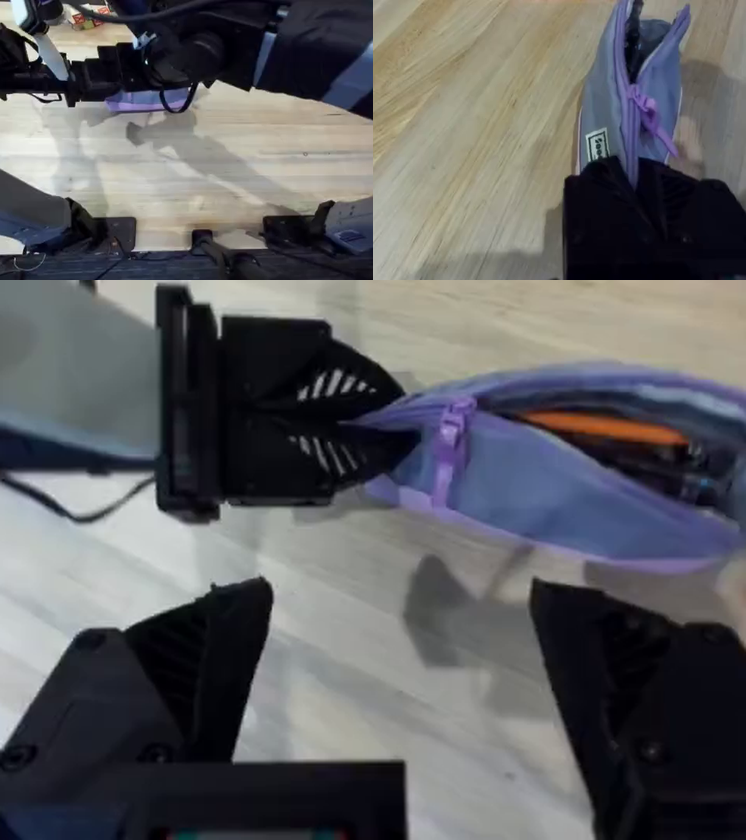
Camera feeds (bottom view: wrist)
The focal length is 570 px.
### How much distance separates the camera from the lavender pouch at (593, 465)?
25.4 centimetres

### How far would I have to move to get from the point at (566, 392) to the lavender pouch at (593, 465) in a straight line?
3.6 centimetres

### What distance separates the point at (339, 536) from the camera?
40.2 centimetres

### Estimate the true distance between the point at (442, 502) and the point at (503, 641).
10.7 centimetres

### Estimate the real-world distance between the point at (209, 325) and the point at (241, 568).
20.7 centimetres

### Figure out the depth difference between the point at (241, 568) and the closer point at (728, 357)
12.4 centimetres

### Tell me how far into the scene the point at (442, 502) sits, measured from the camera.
31.0 centimetres

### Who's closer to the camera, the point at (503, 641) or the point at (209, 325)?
the point at (209, 325)

